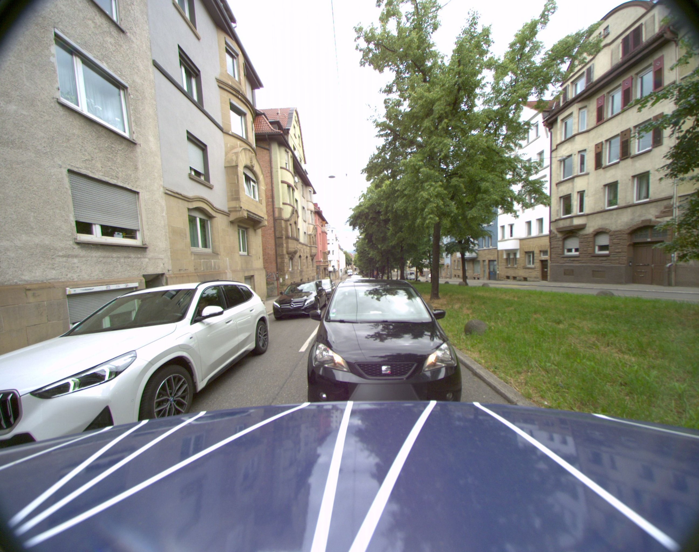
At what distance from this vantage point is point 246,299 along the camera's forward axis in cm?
540

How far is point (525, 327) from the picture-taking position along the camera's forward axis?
566cm

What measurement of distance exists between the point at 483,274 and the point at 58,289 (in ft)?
131

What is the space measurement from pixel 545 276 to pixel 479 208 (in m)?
22.3

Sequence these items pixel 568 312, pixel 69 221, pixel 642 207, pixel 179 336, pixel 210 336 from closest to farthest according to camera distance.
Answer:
1. pixel 179 336
2. pixel 210 336
3. pixel 69 221
4. pixel 568 312
5. pixel 642 207

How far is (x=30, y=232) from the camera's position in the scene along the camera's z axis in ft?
16.5

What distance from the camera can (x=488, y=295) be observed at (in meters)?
12.3

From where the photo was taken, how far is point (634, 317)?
18.5 ft

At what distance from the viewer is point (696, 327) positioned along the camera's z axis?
4667 millimetres

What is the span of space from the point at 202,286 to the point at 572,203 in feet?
89.1

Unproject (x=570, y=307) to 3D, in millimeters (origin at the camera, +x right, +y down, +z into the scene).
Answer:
(6894, 886, 7700)

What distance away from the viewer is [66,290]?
5.58 meters

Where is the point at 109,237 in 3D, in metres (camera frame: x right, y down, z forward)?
(-8.02, -1.36, 8.15)

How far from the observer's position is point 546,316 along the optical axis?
659 centimetres

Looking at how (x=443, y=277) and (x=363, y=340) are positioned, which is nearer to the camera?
(x=363, y=340)

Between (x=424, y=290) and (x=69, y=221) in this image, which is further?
(x=424, y=290)

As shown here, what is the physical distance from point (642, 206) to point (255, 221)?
24.5 m

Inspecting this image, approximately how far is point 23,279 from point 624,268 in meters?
28.0

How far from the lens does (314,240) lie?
3594 cm

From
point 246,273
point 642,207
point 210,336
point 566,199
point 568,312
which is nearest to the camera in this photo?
point 210,336

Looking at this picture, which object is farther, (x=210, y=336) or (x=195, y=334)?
(x=210, y=336)

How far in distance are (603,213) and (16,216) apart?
28676mm

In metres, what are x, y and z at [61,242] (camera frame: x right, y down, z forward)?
(-6.56, -0.82, 5.56)
